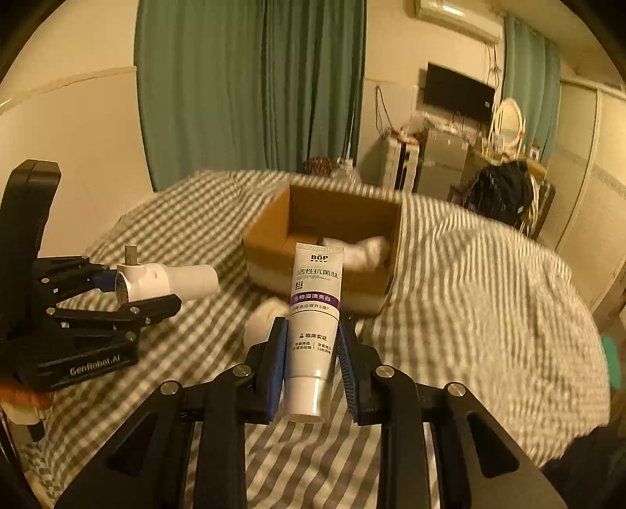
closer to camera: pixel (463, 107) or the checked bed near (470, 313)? the checked bed near (470, 313)
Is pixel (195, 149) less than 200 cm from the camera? yes
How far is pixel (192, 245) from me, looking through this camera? 40.7 cm
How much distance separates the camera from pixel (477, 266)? 38.7 cm
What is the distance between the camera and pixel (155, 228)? 37.5 cm
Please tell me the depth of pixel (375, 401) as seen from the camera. 6.8 cm
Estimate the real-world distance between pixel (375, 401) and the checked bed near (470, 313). 31.2 cm
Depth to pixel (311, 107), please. 201.9 cm
